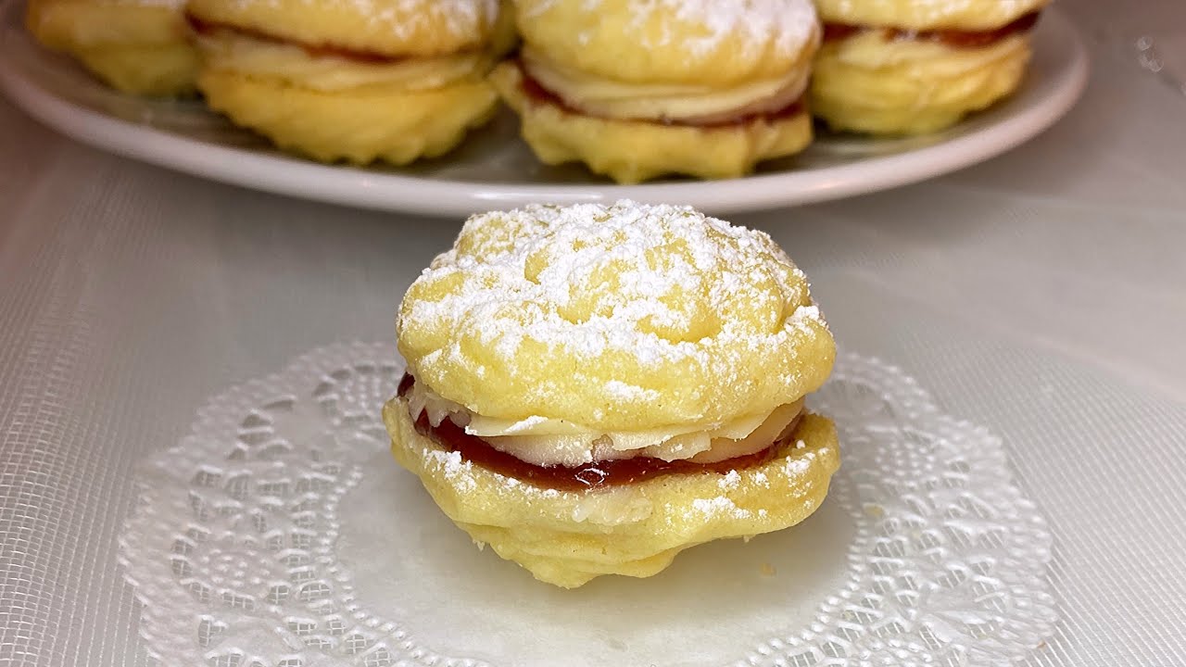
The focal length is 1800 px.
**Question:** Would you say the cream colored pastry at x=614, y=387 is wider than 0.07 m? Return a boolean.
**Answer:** False

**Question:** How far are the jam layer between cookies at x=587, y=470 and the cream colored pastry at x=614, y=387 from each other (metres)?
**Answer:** The estimated distance from the cream colored pastry at x=614, y=387 to the jam layer between cookies at x=587, y=470 is 0.012 m.

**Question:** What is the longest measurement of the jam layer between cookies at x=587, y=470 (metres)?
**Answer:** Along its longest axis, the jam layer between cookies at x=587, y=470 measures 0.048 m.

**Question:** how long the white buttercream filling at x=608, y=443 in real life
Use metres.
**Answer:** The true length of the white buttercream filling at x=608, y=443, not its pixel size, is 0.046 m.

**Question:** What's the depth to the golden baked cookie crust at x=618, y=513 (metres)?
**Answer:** Looking through the camera, the golden baked cookie crust at x=618, y=513 is about 0.226 m away.

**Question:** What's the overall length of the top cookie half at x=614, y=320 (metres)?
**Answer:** The longest measurement of the top cookie half at x=614, y=320 is around 0.055 m.

